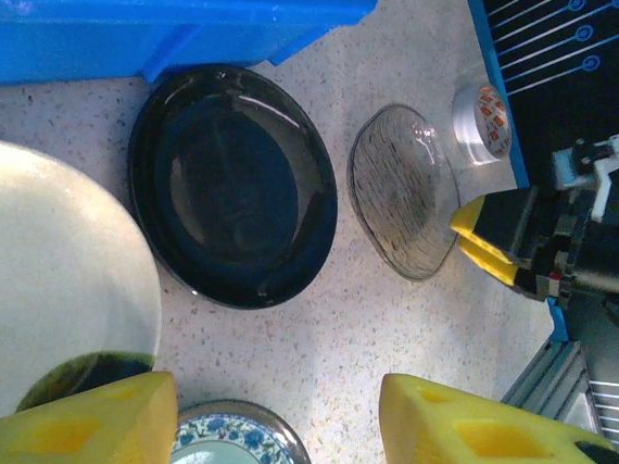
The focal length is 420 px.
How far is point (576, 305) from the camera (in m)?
0.587
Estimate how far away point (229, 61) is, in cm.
26.1
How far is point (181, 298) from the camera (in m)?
0.242
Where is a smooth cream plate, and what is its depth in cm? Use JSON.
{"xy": [23, 275], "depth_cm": 19.4}
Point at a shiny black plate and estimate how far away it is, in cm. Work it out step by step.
Position in the image: (234, 188)
Edges: (216, 64), (249, 309)
Apparent span = sqrt((249 - 216)**2 + (309 - 64)**2) = 247 px
True span ~ 14.7 cm
Distance = focal length * true span / apparent span = 420 * 14.7 / 247 = 25.0 cm
